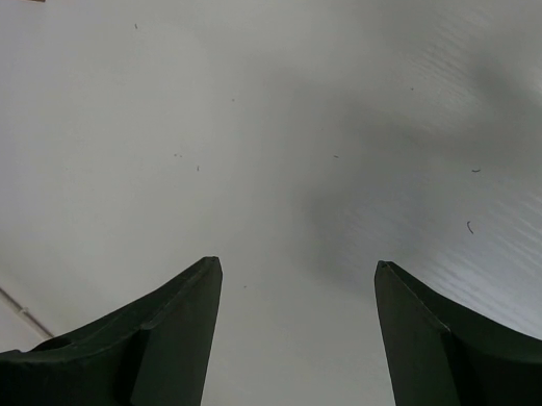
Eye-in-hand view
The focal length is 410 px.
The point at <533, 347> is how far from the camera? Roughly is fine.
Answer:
7 centimeters.
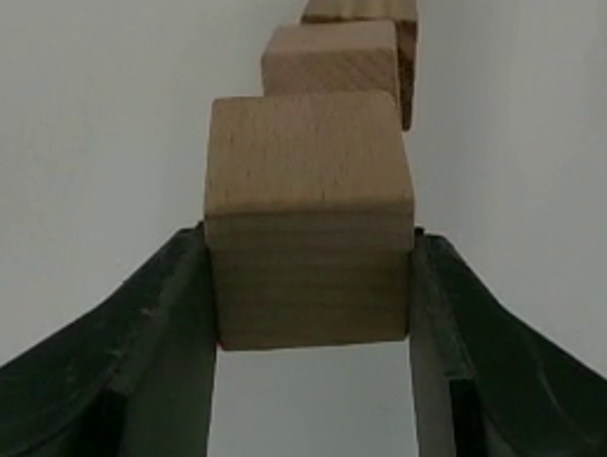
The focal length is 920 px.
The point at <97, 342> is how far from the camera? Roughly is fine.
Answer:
10 centimeters.
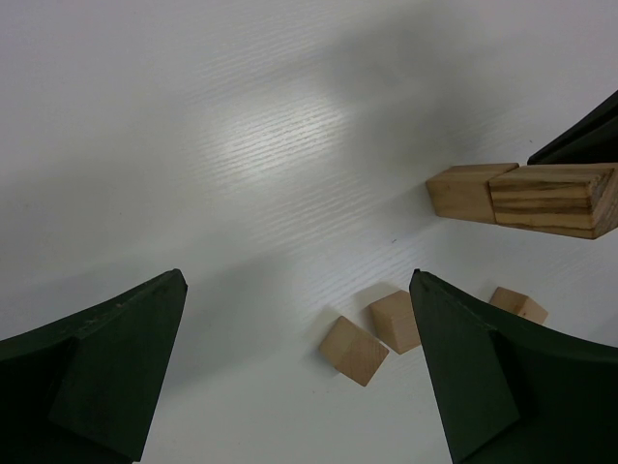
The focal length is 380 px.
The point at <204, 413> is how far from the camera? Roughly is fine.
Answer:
25 centimeters.
